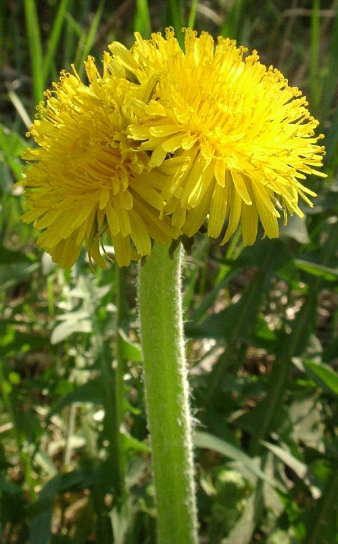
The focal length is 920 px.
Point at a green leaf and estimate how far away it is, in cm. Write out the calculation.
Location: (232, 455)
Endpoints: (196, 432), (282, 487)
Span in pixels = sqrt((282 - 196)**2 + (487 - 432)**2) = 102 px
Actual span ~ 2.4 cm
Depth = focal length * actual span / span in pixels = 920 * 2.4 / 102 = 21.6 cm
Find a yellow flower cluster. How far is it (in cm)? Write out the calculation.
Location: (167, 148)
Endpoints: (25, 180), (313, 118)
Span in pixels = sqrt((313 - 25)**2 + (180 - 118)**2) = 295 px
Actual span ~ 5.4 cm
Depth = focal length * actual span / span in pixels = 920 * 5.4 / 295 = 16.8 cm
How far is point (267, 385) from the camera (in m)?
0.250
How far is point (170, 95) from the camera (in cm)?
16.5
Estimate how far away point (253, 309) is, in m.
0.248
